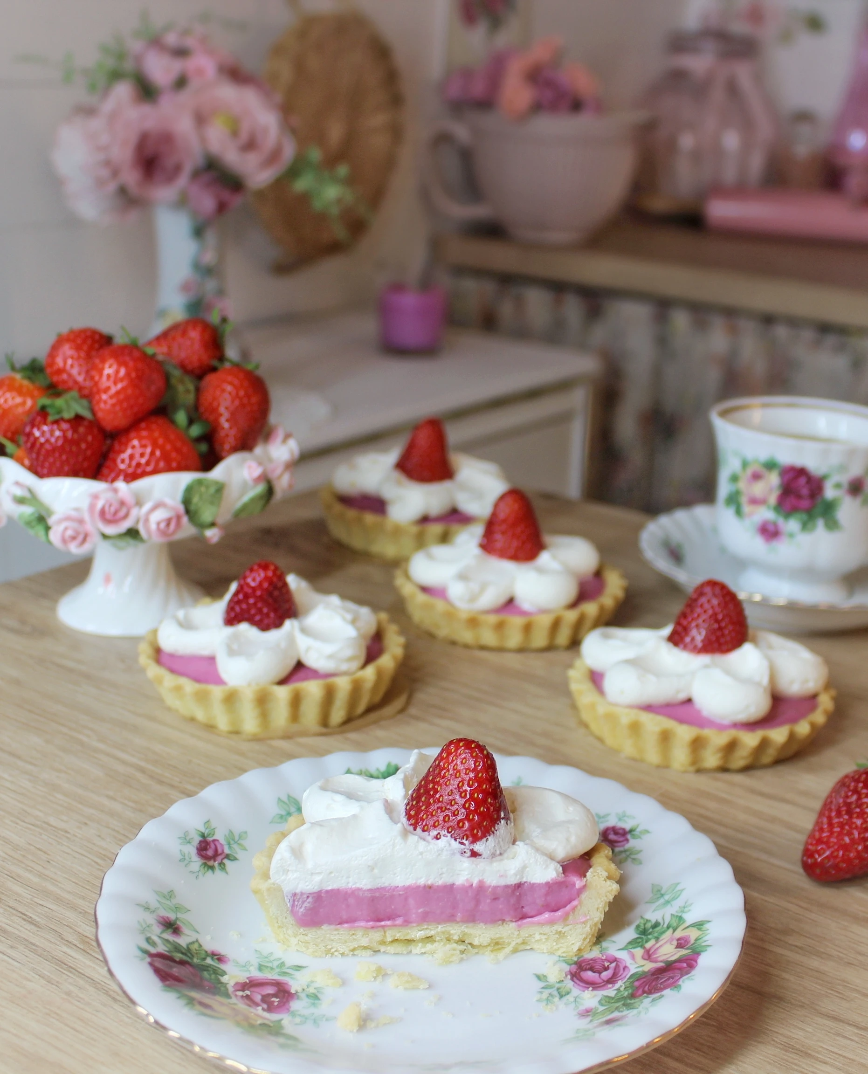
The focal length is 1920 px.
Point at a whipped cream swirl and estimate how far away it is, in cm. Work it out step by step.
Location: (403, 856)
Edge pixels: (280, 843), (596, 834)
Span in the image = sqrt((596 - 280)^2 + (843 - 834)^2) = 316 px
Physical span: about 9.5 cm
Depth = focal length * physical span / span in the image = 1920 * 9.5 / 316 = 57.7 cm
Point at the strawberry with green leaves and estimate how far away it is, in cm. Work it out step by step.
Location: (149, 451)
Edge pixels: (103, 462), (192, 443)
Span in the image = sqrt((192 - 103)^2 + (462 - 443)^2) = 91 px
Physical span: about 3.5 cm
Depth = focal length * physical span / span in the image = 1920 * 3.5 / 91 = 73.8 cm
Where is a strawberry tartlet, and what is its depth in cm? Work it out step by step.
Location: (435, 864)
Edge pixels: (255, 864), (612, 864)
Span in the image = 612 - 255 = 357 px
Physical span: about 10.8 cm
Depth = focal length * physical span / span in the image = 1920 * 10.8 / 357 = 58.1 cm
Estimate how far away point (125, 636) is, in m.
0.777
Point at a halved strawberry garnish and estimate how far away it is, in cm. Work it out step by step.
Location: (459, 799)
Edge pixels: (463, 739), (463, 855)
Span in the image = 855 - 739 = 116 px
Physical span: about 3.5 cm
Depth = focal length * physical span / span in the image = 1920 * 3.5 / 116 = 57.9 cm
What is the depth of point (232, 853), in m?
0.615
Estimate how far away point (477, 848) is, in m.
0.574
